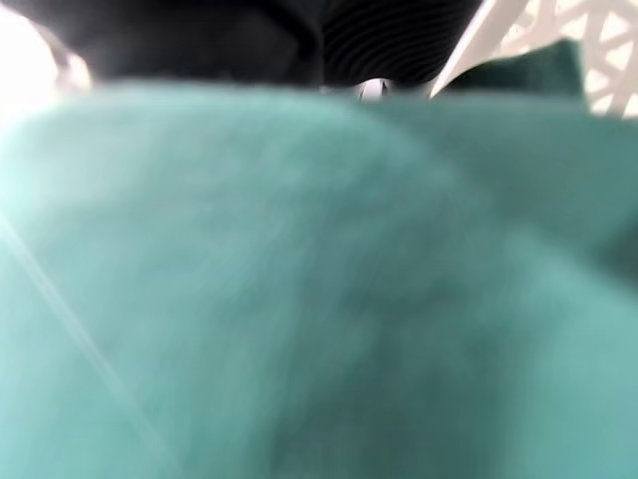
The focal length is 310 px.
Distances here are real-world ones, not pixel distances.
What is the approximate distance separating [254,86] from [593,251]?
0.082 meters

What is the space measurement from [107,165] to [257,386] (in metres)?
0.034

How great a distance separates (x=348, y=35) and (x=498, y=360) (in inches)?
3.46

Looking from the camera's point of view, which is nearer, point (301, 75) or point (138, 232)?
point (138, 232)

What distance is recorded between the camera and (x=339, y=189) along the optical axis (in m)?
0.041

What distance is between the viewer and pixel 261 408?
3.1cm

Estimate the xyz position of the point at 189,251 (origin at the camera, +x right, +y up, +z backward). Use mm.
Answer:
(-14, 0, -38)

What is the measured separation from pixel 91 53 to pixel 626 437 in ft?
0.412

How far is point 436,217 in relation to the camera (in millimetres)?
39

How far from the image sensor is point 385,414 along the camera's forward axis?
0.031 meters

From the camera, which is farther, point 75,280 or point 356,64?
point 356,64

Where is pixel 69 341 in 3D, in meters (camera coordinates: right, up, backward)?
(-0.025, -0.009, -0.034)

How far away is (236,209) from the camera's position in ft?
0.129

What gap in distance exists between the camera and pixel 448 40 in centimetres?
9.1

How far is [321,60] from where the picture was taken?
0.288ft

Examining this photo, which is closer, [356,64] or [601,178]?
[601,178]

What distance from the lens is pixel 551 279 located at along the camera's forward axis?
35mm

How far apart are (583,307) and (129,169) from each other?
2.54 inches

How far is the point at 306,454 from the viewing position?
1.17 inches

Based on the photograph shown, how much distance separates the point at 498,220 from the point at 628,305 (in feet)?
0.088

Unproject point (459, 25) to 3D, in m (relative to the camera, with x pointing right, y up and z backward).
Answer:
(0.048, 0.070, -0.096)
